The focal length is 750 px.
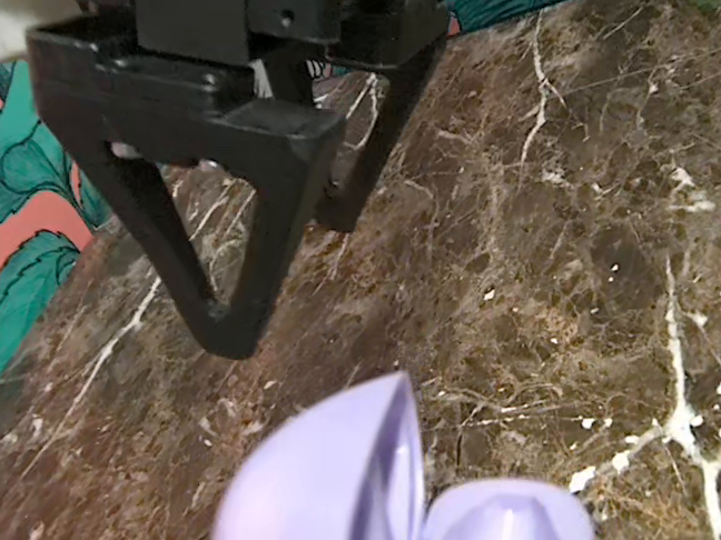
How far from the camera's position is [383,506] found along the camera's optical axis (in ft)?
0.250

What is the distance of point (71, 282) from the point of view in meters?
0.777

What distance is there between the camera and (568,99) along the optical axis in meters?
0.539

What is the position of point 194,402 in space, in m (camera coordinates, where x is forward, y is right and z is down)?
(0.543, -0.106, 0.084)

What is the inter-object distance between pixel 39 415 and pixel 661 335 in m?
0.490

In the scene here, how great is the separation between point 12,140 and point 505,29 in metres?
0.502

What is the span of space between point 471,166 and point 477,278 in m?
0.115

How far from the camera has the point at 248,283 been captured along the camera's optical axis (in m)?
0.204

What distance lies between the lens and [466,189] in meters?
0.536

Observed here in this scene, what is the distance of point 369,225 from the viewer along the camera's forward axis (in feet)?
1.882

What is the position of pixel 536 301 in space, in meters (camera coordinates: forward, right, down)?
(0.427, 0.105, 0.017)

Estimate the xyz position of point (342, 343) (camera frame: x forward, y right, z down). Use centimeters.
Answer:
(50.0, -0.7, 4.5)

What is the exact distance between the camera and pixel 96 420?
0.594 metres

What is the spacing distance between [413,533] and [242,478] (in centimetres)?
1.8

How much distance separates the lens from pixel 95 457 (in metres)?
0.563

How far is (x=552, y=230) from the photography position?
0.459 m

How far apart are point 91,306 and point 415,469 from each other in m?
0.678
